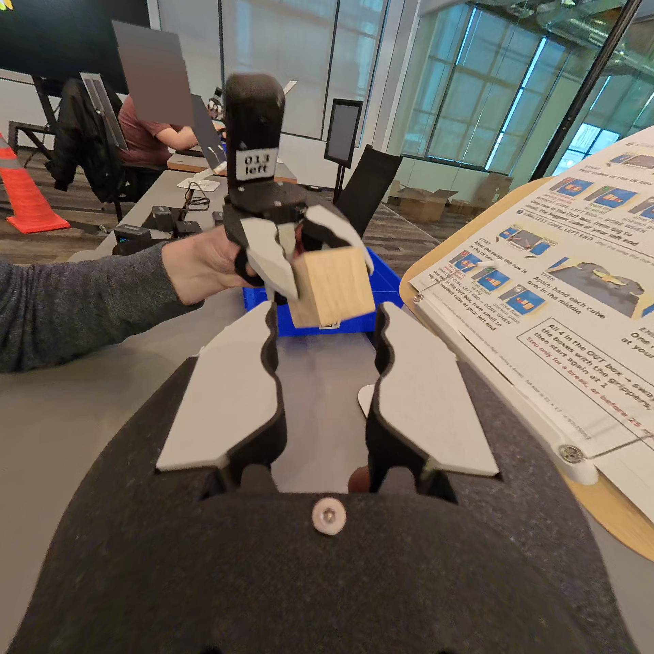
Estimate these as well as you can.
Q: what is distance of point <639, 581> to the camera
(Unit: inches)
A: 11.2 inches
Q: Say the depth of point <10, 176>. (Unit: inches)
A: 75.2 inches
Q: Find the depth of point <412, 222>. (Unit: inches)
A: 174.0 inches
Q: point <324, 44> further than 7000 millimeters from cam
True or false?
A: False
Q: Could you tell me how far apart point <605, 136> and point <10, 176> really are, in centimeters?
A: 711.3 centimeters
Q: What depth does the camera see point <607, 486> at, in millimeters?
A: 177 millimeters
